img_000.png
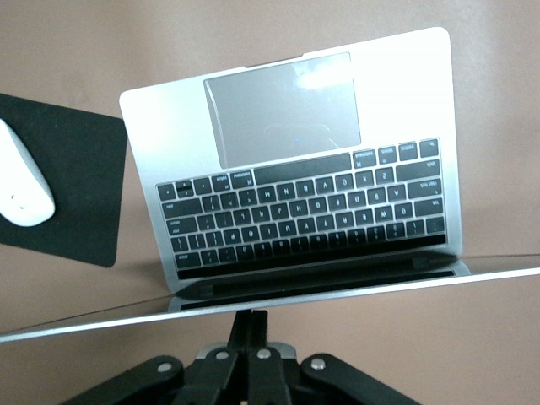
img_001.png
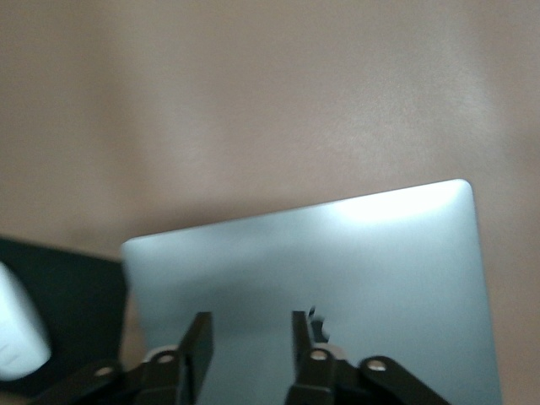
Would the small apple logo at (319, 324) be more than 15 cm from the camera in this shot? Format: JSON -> {"value": true}
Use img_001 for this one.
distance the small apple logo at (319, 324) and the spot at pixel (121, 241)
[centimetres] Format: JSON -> {"value_cm": 19.5}
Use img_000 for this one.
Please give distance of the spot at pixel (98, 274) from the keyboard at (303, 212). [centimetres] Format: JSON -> {"value_cm": 23.7}
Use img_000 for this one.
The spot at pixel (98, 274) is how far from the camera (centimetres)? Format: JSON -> {"value_cm": 36.0}
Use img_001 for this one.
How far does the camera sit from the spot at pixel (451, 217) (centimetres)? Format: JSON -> {"value_cm": 26.9}
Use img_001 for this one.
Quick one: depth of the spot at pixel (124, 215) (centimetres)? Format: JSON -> {"value_cm": 29.8}
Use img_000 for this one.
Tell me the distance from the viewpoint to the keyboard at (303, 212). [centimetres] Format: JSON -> {"value_cm": 31.9}
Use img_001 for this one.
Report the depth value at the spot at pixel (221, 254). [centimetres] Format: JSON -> {"value_cm": 28.7}
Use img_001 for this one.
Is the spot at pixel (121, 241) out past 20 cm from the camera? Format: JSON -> {"value": true}
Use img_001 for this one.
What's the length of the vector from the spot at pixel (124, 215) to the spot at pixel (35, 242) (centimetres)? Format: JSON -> {"value_cm": 9.4}
